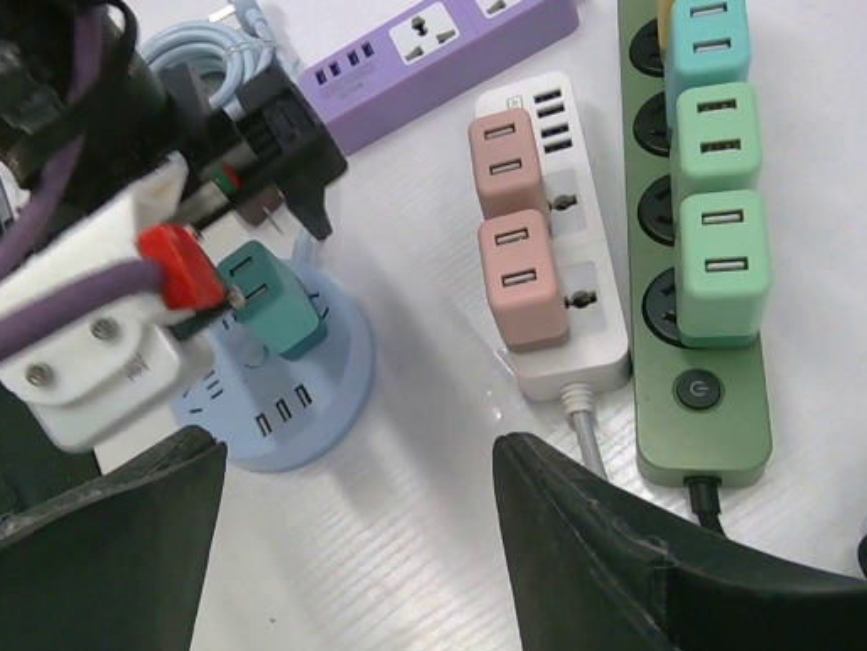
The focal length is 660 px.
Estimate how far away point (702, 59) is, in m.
0.238
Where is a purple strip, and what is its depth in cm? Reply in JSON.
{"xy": [473, 19], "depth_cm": 35.7}
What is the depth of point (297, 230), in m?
0.387
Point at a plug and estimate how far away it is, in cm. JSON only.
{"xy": [274, 302], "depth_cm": 28.2}
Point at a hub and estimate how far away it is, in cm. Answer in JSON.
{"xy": [321, 415], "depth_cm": 30.5}
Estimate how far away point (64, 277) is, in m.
0.148
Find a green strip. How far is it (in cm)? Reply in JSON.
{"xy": [682, 415], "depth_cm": 24.5}
